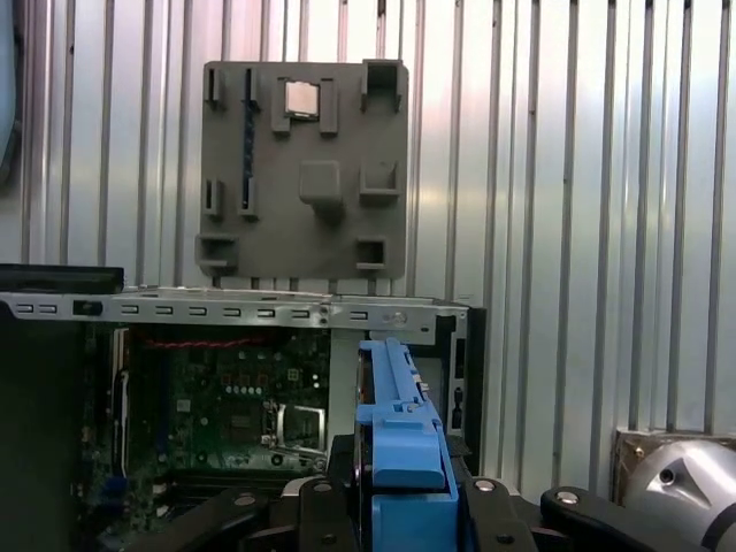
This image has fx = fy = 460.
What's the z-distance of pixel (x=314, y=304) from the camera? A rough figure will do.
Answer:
29 cm.
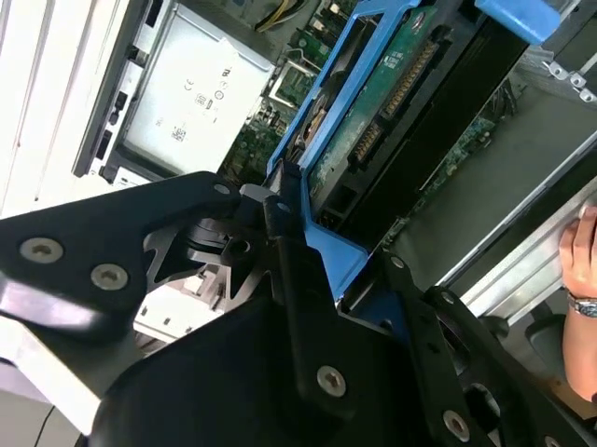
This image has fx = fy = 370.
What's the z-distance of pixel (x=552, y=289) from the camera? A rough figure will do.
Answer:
58 cm.
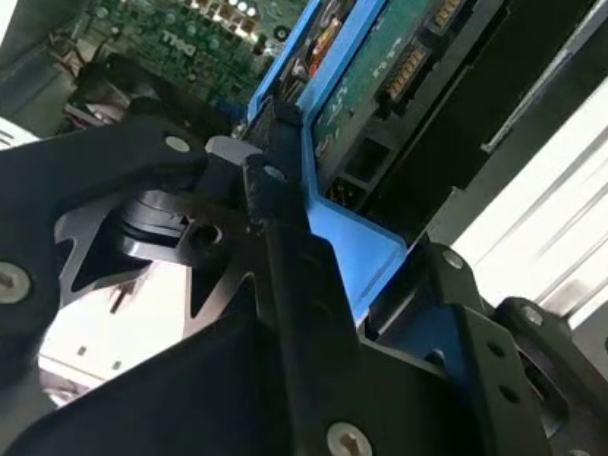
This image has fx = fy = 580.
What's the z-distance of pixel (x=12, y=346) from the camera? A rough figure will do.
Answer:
6 cm.
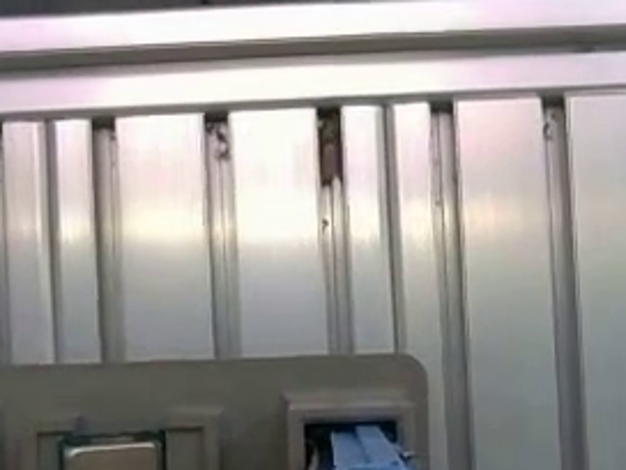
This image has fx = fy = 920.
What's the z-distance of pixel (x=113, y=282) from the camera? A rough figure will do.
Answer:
32 cm.
